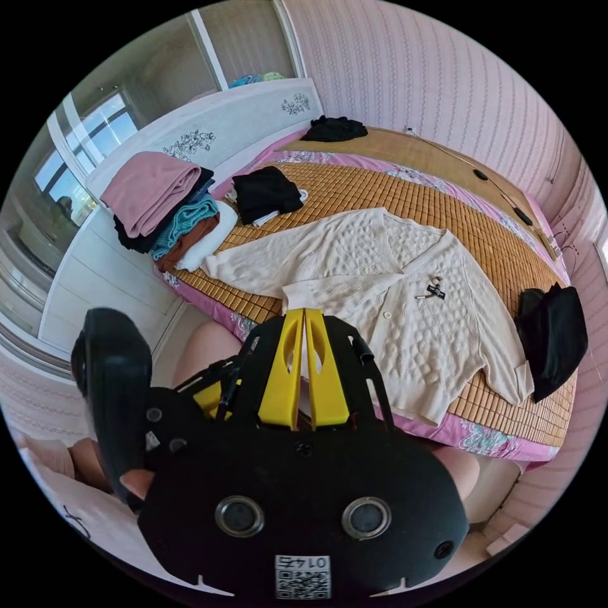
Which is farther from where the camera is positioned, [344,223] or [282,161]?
[282,161]

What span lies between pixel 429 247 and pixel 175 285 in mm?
886

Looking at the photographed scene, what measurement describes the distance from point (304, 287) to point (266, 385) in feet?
1.142

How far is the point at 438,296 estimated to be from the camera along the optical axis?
362 millimetres

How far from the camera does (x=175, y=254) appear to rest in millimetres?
427

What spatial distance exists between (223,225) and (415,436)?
814 mm

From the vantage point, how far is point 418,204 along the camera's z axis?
50.4cm

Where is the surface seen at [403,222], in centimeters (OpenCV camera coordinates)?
(31.4, -27.4, 47.1)

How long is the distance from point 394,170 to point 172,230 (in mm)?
932

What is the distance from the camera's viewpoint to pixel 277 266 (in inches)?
18.40

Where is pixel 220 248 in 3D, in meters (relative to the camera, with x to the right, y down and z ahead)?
(-0.290, -0.211, 0.556)

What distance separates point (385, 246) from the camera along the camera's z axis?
17.51 inches

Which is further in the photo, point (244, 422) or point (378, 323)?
point (378, 323)

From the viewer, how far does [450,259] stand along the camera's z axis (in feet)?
1.295

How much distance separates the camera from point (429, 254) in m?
0.415

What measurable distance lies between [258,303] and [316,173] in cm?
66.7

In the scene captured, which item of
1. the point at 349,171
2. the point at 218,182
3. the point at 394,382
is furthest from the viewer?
the point at 218,182

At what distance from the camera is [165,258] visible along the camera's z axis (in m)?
0.411

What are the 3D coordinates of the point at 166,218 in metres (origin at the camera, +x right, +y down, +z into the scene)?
(-0.362, -0.238, 0.347)

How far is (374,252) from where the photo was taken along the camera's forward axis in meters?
0.439

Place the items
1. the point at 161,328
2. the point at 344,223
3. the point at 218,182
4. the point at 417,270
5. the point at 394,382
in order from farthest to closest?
the point at 161,328
the point at 218,182
the point at 344,223
the point at 417,270
the point at 394,382

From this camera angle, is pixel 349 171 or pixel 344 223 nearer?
pixel 344 223

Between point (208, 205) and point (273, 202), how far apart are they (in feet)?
0.696
